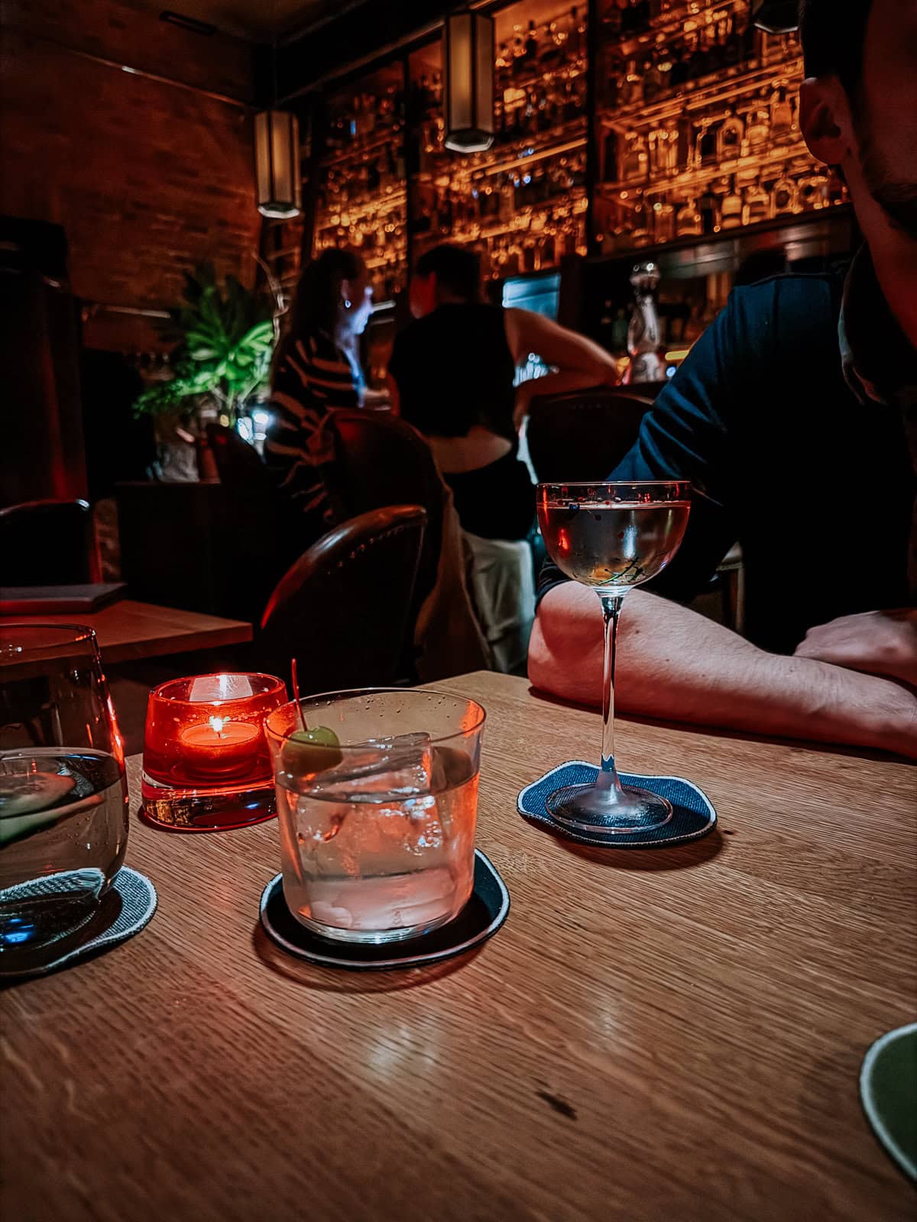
Question: What depth would a depth sensor at the camera report for the wine glass @ (611, 566)? (Unit: inches)
Answer: 22.4 in.

Question: Could you estimate how far the red votive candle holder is from the camera? (Unit: inches)
Answer: 21.6 in.

Question: Using depth, how far is the lit tealight candle @ (220, 745) from the wine glass @ (611, 566)? (Unit: inches)
Answer: 8.5 in.

Question: how far is the red votive candle holder @ (209, 751) from the blue denim coaster @ (393, 953) in real life
(Unit: inches)
Answer: 6.7 in.

Question: Does the camera see the blue denim coaster @ (393, 953) at a greater distance than the lit tealight candle?
Answer: No.

Question: Estimate the true distance between the spot at pixel (342, 1000) and the spot at pixel (27, 976). (Unit: inches)
Answer: 4.7 in.

Question: Please compute the straight-line distance between the spot at pixel (341, 868) and the spot at pixel (85, 1002). (Unit: inches)
Answer: 4.0 in.

